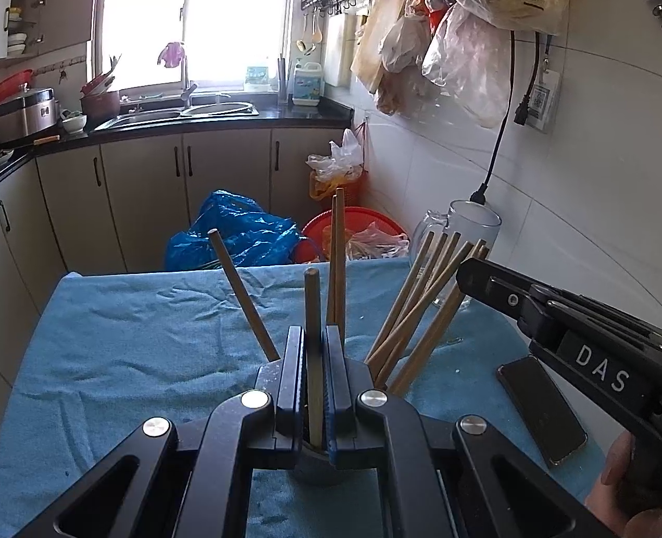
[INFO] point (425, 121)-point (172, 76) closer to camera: Point (425, 121)
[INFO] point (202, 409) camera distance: 28.7 cm
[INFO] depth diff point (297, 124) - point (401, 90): 37.3 cm
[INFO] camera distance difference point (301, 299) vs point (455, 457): 38.2 cm
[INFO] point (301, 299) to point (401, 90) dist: 74.3 cm
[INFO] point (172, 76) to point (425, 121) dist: 146.2 cm
